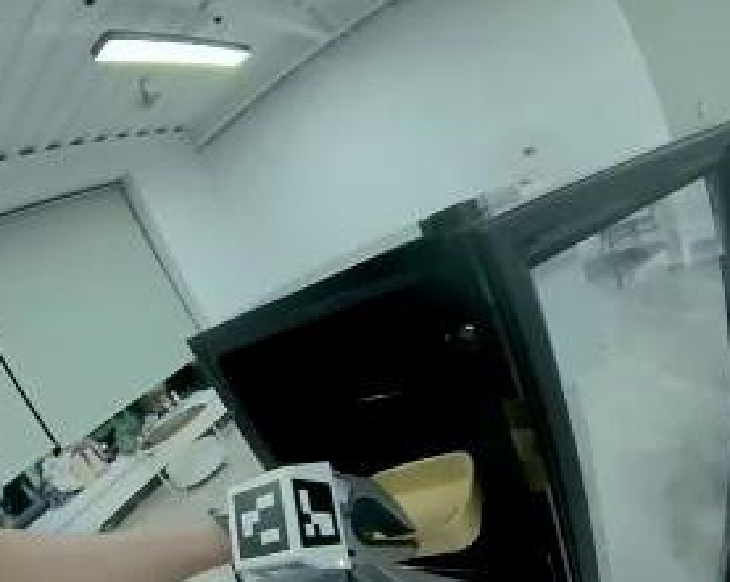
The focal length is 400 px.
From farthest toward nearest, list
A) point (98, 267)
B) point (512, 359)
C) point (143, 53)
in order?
point (98, 267) > point (143, 53) > point (512, 359)

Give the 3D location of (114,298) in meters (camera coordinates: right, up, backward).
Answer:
(-2.181, -0.004, -3.179)

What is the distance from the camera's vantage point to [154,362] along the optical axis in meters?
3.33

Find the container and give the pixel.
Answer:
[425,491]

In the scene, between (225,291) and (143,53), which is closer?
(143,53)

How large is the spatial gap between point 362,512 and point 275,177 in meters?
3.99

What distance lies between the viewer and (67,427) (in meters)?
2.56

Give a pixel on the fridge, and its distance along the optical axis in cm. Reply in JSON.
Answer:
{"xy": [336, 372], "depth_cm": 50.6}

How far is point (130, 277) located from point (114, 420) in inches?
50.18

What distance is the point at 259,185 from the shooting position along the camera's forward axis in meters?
4.07

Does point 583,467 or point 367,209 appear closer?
point 583,467

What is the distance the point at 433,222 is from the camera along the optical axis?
268 millimetres

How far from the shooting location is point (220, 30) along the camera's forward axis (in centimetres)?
285.5

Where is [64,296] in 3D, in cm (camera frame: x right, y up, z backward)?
(-244.5, 4.4, -283.5)

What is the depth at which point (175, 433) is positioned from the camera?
279.0 centimetres

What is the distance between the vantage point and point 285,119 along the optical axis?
12.440 ft

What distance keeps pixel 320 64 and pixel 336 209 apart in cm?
135.1

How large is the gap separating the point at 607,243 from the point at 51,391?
353.6cm

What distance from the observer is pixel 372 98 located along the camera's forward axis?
11.314 feet
